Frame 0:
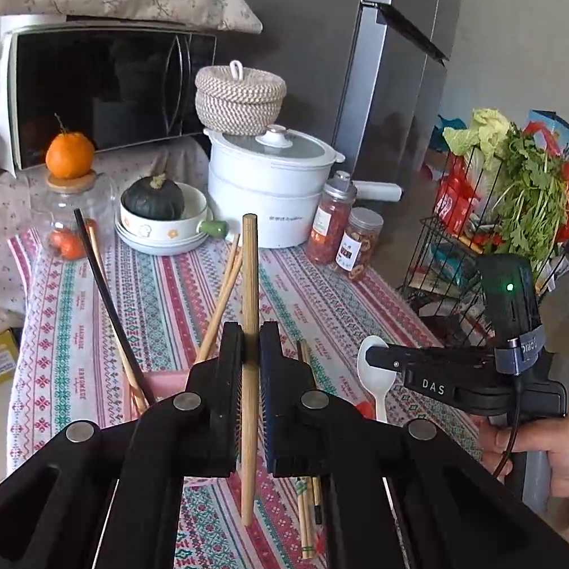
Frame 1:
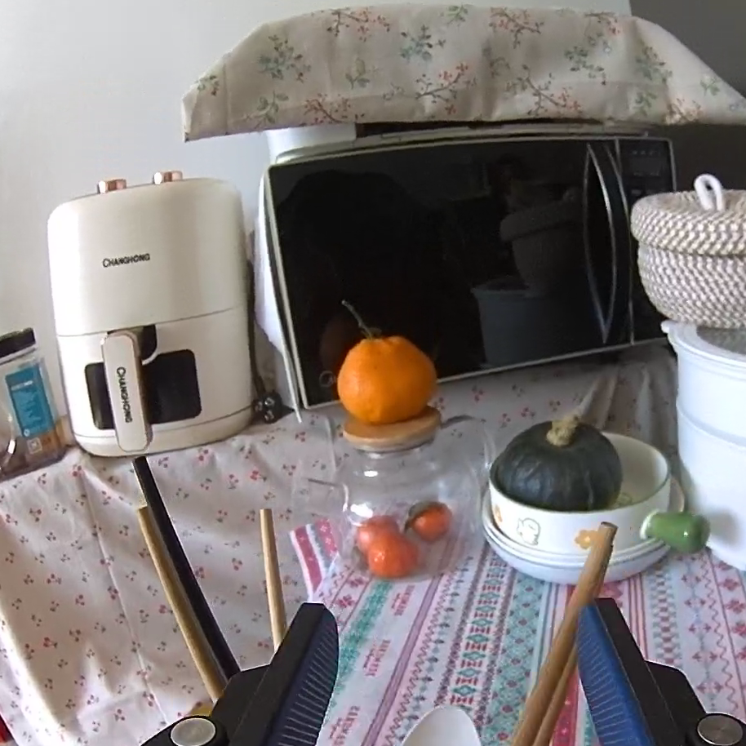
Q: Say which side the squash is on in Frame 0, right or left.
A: left
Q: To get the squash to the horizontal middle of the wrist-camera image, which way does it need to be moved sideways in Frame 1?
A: left
